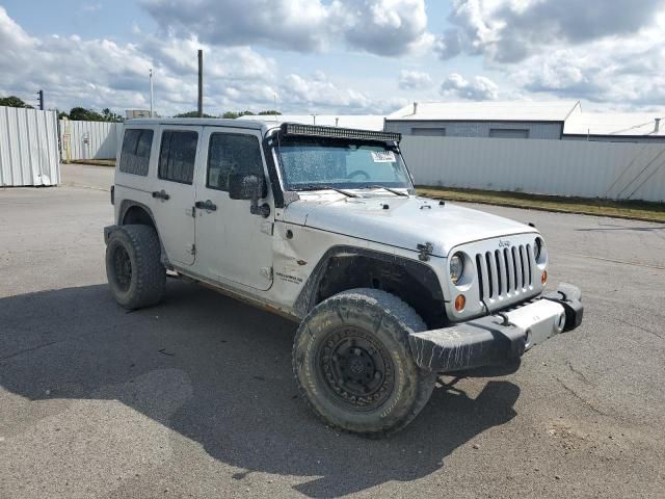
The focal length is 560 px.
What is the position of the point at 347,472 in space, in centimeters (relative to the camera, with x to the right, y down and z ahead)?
(9, 127, 318)

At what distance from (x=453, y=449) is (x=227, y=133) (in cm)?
308

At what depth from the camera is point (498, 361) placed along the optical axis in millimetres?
3256

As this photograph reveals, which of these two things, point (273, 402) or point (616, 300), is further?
point (616, 300)

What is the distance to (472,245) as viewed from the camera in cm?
357

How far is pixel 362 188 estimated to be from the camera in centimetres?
484

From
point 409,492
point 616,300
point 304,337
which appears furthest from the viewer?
point 616,300

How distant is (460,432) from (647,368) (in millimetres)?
2247

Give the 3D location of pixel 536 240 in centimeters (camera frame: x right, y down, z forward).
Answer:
(159, -7, 436)

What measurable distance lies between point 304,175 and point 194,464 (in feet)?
7.47

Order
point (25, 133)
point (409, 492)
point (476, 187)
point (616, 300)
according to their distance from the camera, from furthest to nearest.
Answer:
point (476, 187) > point (25, 133) > point (616, 300) > point (409, 492)

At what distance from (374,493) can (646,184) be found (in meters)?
20.4

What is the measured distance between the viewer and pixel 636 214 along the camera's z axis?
17.0 meters

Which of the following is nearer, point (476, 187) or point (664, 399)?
point (664, 399)

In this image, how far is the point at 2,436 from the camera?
3424 mm

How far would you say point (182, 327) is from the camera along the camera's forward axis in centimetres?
544

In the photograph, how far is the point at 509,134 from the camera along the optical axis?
32812mm

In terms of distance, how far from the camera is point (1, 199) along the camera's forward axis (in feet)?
50.1

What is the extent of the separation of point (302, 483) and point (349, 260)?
4.93 ft

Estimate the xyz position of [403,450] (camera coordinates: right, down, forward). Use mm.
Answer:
(438, 1236, 3436)

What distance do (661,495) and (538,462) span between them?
0.64m

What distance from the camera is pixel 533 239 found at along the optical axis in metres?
4.22
